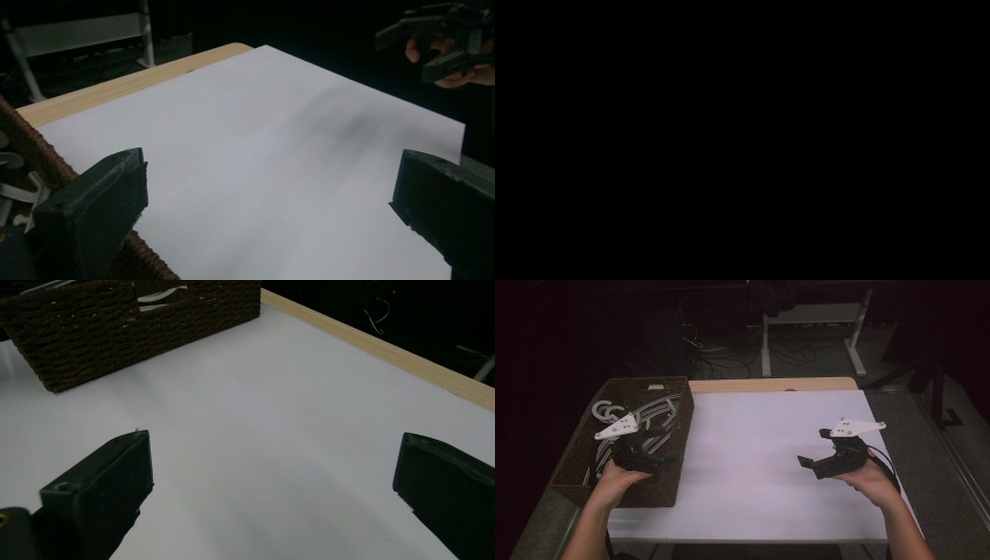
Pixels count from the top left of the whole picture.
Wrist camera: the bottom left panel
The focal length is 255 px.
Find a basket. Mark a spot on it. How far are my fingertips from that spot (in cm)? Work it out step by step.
Where the fingertips would meet: pixel (267, 434), depth ≈ 11.2 cm
Basket: pixel (134, 327), depth ≈ 36.4 cm
Ahead = object depth − fingertip depth = 36.4 − 11.2 = 25.2 cm
Right of the fingertips ≈ -17.0 cm
Down from the fingertips ≈ -14.0 cm
Distance = √(ahead² + right² + down²) = √(25.2² + (-17.0)² + (-14.0)²) = 33.5 cm
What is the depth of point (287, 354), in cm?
41.8
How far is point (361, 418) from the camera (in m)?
0.316
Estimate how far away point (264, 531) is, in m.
0.223
